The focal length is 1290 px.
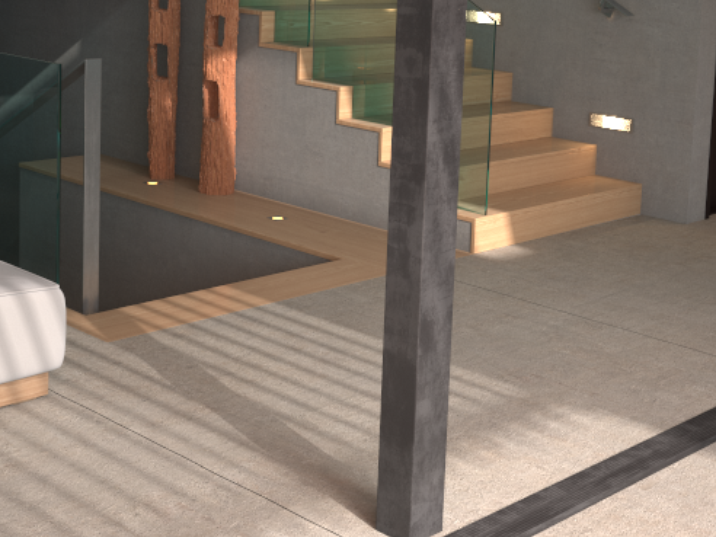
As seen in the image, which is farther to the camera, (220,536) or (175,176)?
(175,176)

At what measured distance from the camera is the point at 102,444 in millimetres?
3927

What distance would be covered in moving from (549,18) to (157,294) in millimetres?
2707

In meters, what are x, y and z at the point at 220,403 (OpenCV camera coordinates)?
(-0.43, 0.42, 4.25)

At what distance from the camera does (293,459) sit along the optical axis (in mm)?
3851

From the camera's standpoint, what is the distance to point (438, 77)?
3060mm

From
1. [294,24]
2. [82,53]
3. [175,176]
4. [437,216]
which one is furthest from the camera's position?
[82,53]

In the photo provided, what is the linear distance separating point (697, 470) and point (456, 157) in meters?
1.35

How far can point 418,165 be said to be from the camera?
3.11 meters

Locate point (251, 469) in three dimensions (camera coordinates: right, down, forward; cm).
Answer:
(-30, 56, 378)

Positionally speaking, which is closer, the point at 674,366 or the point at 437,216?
the point at 437,216

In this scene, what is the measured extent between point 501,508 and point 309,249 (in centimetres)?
279

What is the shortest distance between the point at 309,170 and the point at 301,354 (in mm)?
2358

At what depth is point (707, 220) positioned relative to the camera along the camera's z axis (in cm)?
702

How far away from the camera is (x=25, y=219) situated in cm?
508

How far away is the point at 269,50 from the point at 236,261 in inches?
48.2

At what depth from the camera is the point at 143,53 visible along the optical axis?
787 centimetres

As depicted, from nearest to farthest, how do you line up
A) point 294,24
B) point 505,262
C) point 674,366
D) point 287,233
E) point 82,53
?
point 674,366 → point 505,262 → point 287,233 → point 294,24 → point 82,53

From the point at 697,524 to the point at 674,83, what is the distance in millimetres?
3768

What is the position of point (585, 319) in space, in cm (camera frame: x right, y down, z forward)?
(92, 20, 521)

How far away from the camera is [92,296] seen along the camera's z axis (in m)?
5.23

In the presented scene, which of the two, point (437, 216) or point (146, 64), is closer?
point (437, 216)

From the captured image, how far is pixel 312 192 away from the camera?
6.95m
